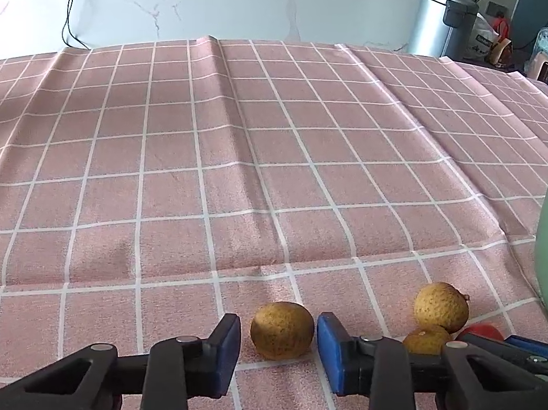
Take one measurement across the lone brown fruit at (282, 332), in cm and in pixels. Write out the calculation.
Physical span ≈ 2.5 cm
Edges: (282, 301), (282, 359)
Span in the image = 359 − 301 = 58 px
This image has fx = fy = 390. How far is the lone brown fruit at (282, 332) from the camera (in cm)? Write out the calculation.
Distance = focal length × physical span ÷ span in the image = 390 × 2.5 ÷ 58 = 16.8 cm
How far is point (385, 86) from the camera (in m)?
0.390
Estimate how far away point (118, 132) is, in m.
0.272
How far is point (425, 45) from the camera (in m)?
1.408
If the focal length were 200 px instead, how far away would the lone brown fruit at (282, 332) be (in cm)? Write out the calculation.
Distance = focal length × physical span ÷ span in the image = 200 × 2.5 ÷ 58 = 8.6 cm
